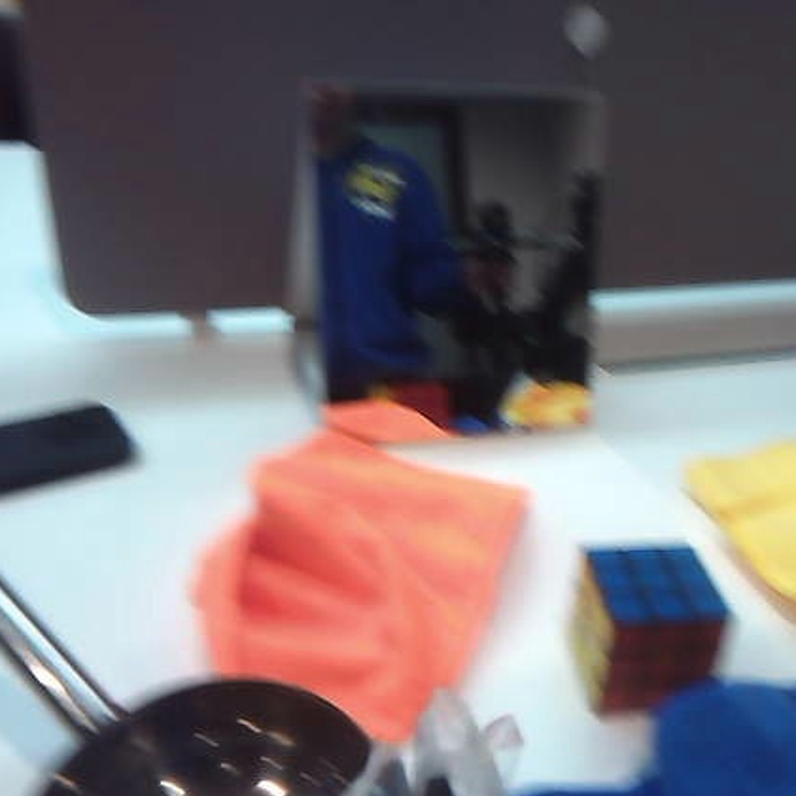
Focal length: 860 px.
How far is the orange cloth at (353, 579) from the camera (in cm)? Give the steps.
True span ≈ 13.6 cm
Edge pixels: (226, 534), (483, 625)
Span in the image = sqrt((483 - 226)^2 + (625 - 534)^2) = 273 px
Depth = focal length * true span / span in the image = 860 * 13.6 / 273 = 42.8 cm
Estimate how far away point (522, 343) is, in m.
0.61
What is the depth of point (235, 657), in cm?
37.6
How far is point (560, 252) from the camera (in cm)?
59.5
